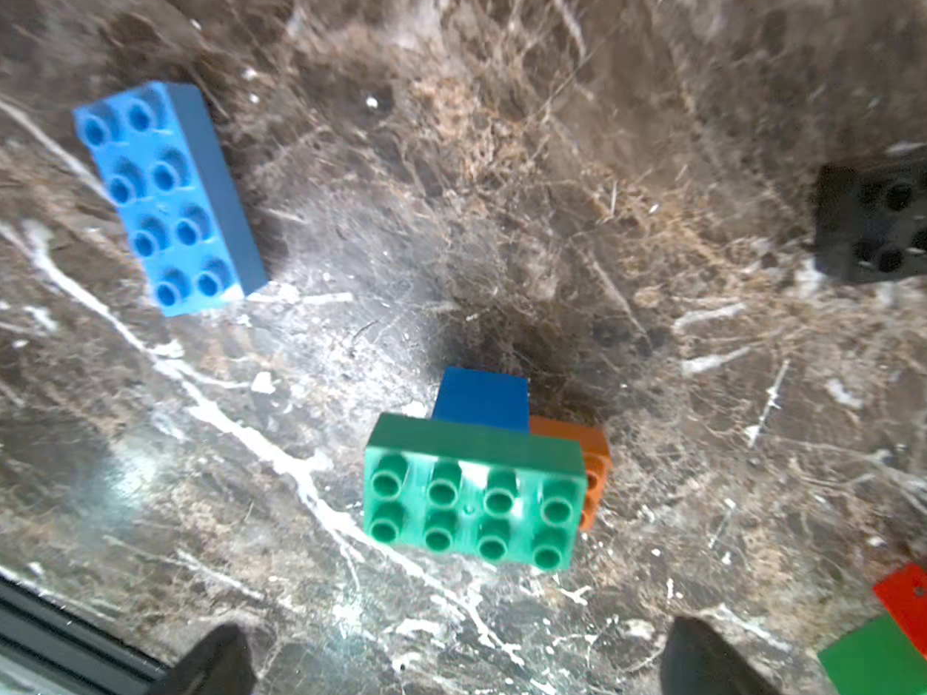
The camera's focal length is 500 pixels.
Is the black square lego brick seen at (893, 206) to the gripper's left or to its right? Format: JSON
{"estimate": "right"}
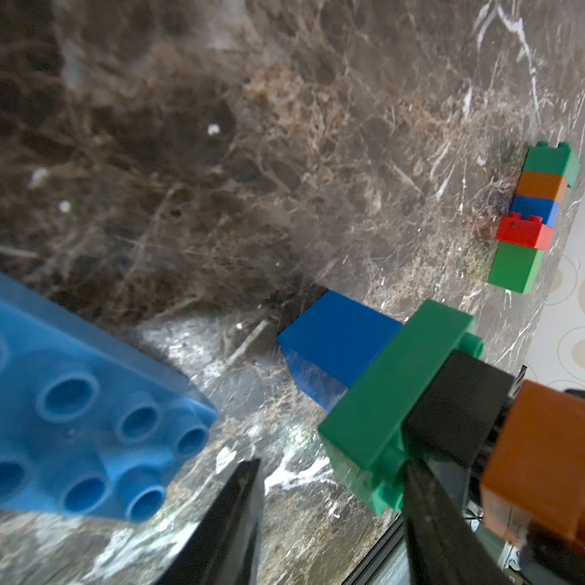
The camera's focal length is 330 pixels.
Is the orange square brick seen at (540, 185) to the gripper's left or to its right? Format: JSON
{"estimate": "right"}
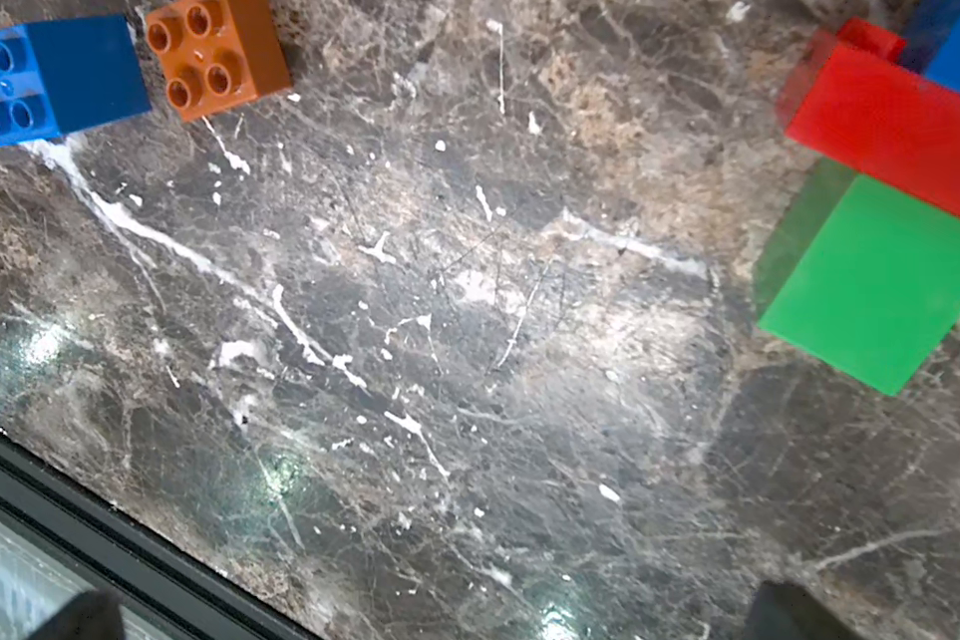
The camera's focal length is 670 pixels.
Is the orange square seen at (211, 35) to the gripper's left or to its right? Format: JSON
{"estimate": "left"}
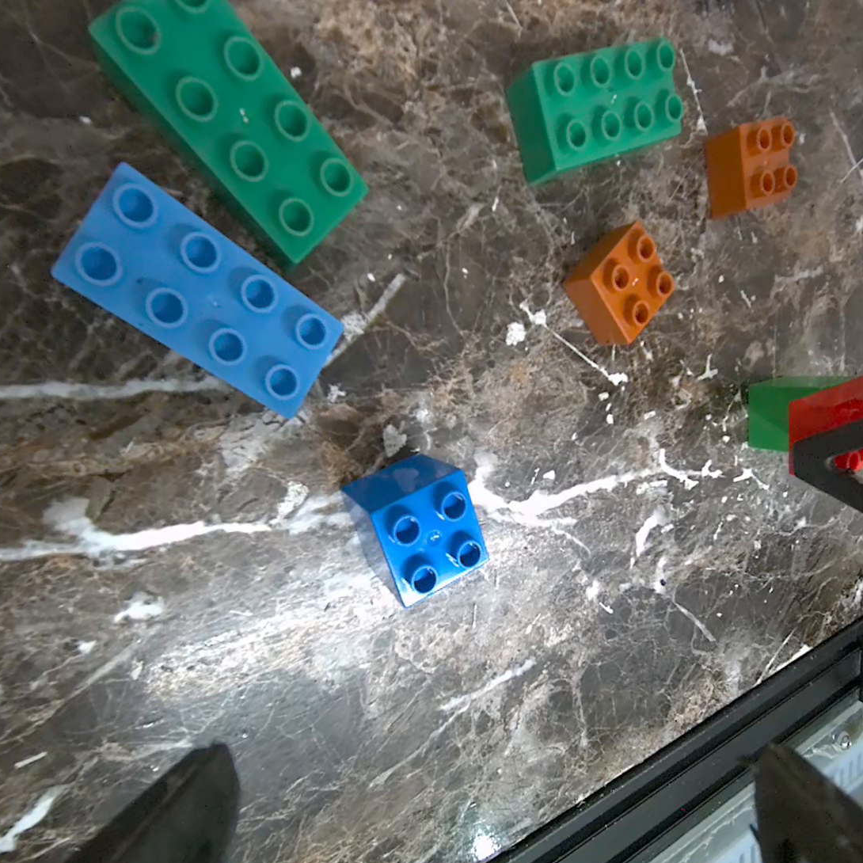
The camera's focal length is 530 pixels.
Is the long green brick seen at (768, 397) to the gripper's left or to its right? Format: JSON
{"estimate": "right"}
